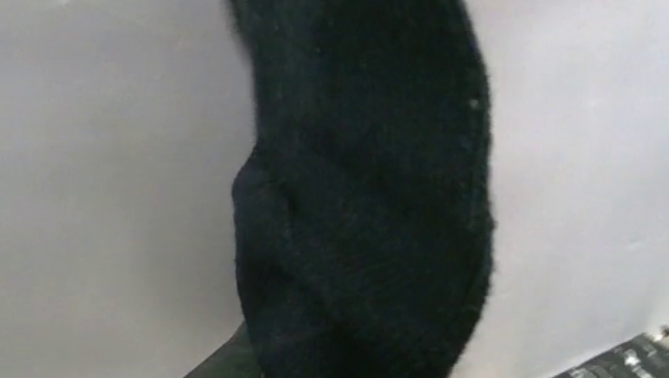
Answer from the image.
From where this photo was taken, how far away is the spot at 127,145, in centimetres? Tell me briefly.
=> In this image, the depth of the spot at 127,145 is roughly 21.8 centimetres.
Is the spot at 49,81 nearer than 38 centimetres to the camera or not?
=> yes
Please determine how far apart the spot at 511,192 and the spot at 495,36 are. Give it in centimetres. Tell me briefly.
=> The spot at 495,36 lies at a distance from the spot at 511,192 of about 10.4 centimetres.
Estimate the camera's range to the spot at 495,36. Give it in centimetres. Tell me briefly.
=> In this image, the depth of the spot at 495,36 is roughly 31.9 centimetres.
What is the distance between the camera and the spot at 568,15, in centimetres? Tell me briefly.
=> The spot at 568,15 lies at roughly 35.0 centimetres from the camera.
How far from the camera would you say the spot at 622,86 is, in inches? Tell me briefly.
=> In camera coordinates, the spot at 622,86 has a depth of 16.2 inches.
